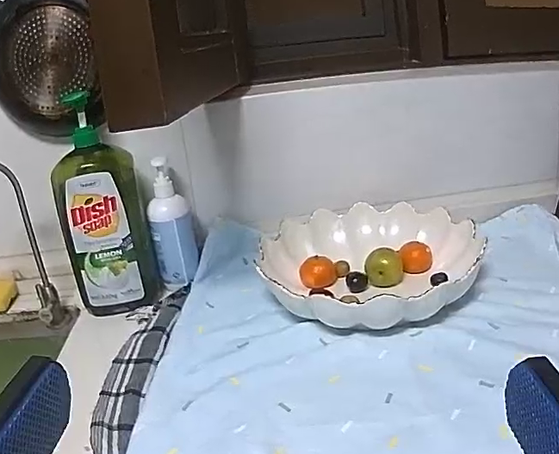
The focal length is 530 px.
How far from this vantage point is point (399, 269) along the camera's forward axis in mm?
652

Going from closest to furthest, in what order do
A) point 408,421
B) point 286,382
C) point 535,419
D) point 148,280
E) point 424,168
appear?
point 535,419
point 408,421
point 286,382
point 148,280
point 424,168

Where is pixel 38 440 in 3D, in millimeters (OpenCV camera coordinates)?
(-49, 43, 93)

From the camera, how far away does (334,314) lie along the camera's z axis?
54.9cm

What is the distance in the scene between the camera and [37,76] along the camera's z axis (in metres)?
0.638

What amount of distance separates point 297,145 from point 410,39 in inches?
10.79

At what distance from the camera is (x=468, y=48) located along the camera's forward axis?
0.780 meters

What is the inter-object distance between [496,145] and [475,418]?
0.487 m

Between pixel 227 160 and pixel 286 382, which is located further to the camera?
pixel 227 160

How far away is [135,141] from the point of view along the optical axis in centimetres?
72.9

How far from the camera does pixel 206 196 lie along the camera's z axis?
769 mm

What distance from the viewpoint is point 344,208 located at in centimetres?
79.3

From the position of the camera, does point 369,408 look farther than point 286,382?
No

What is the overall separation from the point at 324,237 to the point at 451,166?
22.9cm

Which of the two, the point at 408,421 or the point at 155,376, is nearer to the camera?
the point at 408,421

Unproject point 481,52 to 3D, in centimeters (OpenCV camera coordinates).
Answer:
(32.9, -28.2, 78.3)

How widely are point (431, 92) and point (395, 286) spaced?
29.1cm

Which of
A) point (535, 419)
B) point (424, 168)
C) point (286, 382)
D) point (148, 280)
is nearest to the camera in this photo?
point (535, 419)

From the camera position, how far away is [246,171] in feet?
2.495

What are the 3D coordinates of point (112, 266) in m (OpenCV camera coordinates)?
(-0.219, 0.053, 0.670)

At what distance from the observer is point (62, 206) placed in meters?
0.637

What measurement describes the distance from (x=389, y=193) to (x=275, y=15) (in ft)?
1.140

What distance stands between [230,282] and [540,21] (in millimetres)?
662
